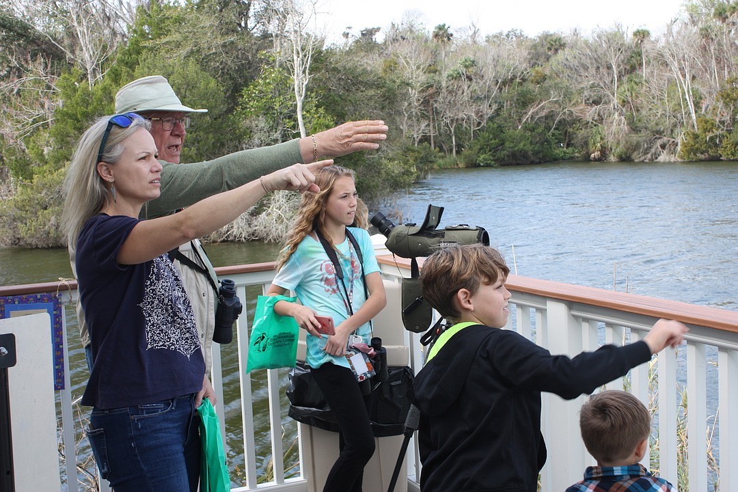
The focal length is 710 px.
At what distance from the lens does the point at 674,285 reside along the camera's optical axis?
501 inches

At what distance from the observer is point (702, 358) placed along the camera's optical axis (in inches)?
70.6

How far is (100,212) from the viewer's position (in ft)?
5.22

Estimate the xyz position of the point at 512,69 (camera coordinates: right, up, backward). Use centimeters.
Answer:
(856, 1052, -4212)

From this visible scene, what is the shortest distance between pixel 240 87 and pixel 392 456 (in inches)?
735

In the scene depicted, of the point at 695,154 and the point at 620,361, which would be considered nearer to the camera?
the point at 620,361

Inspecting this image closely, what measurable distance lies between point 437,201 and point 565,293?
21.6 metres

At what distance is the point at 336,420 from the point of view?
2479 millimetres

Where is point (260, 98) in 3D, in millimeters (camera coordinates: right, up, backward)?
(-2907, 3947, -18875)

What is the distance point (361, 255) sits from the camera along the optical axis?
2623mm

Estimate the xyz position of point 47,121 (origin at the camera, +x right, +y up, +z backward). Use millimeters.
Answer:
(-9414, 3632, -20719)

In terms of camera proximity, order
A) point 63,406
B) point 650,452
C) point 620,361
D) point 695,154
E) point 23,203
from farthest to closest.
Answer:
point 695,154
point 23,203
point 650,452
point 63,406
point 620,361

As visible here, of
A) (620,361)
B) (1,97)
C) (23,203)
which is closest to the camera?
(620,361)

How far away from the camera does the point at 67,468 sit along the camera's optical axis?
2572 millimetres

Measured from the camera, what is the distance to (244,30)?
2069cm

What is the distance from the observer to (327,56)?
19438mm

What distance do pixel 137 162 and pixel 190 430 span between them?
65cm

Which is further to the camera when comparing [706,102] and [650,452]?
[706,102]

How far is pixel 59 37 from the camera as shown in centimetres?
2609

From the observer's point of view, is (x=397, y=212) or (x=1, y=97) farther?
(x=1, y=97)

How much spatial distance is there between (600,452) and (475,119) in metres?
38.3

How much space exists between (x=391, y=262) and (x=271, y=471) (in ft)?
6.45

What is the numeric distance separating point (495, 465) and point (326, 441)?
1250 mm
